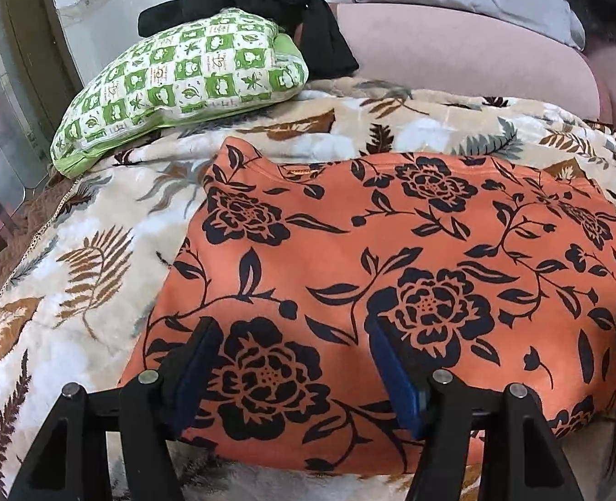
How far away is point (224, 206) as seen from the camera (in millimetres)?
204

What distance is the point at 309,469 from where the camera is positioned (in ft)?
0.32

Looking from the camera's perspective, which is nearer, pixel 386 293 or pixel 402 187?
pixel 386 293

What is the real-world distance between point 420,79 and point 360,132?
0.21m

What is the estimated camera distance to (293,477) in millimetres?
114

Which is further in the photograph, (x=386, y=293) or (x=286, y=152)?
(x=286, y=152)

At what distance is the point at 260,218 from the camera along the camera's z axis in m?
0.21

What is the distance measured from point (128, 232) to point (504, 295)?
0.35 meters

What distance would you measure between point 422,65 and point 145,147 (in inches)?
19.49

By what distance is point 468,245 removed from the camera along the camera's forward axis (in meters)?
0.18

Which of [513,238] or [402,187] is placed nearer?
[513,238]

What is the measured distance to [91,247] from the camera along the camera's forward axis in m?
0.27

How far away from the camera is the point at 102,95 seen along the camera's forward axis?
1.036 ft

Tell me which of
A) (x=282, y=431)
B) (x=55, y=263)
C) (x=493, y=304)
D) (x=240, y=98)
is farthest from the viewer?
(x=240, y=98)

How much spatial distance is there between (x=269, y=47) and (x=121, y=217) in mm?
313

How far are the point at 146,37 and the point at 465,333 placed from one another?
2.158ft

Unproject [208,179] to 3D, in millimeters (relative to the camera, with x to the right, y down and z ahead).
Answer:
(-88, -63, 233)

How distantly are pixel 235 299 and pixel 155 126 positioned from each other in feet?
1.28

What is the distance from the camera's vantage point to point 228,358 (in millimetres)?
147

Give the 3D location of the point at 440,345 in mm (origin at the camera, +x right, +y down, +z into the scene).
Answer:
(69, 48, 126)

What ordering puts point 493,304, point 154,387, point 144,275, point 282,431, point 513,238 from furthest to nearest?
point 144,275 > point 513,238 > point 493,304 > point 282,431 > point 154,387

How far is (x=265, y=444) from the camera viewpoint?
4.10 inches

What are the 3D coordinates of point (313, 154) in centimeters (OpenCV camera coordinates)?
(0.8, -11.1, 31.1)
